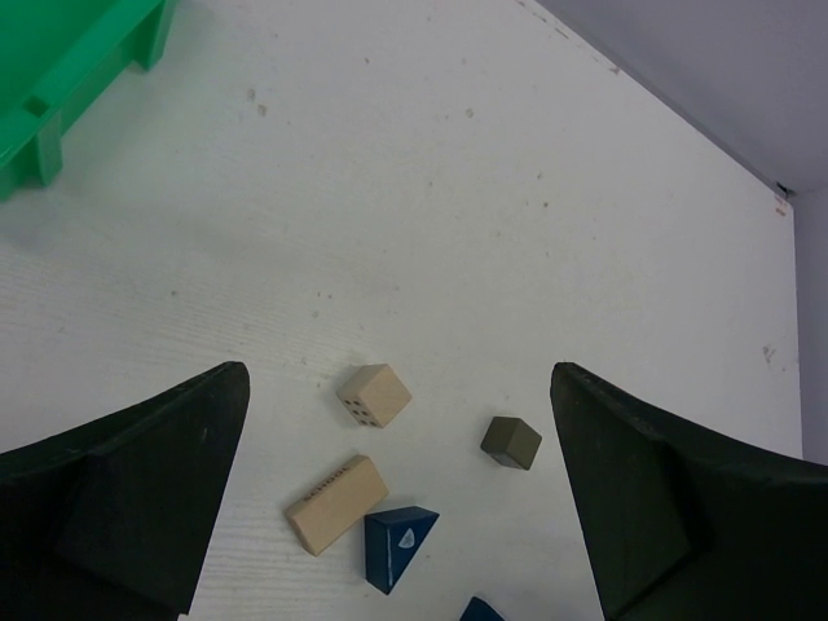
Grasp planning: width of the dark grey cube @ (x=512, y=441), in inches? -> 1.6 in
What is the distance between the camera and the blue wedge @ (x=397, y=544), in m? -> 0.307 m
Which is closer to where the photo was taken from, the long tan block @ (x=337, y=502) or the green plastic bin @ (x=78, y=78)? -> the green plastic bin
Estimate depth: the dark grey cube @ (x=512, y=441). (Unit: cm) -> 37.0 cm
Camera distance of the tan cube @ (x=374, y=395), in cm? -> 31.2 cm
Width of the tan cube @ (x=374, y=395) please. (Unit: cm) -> 3.8 cm
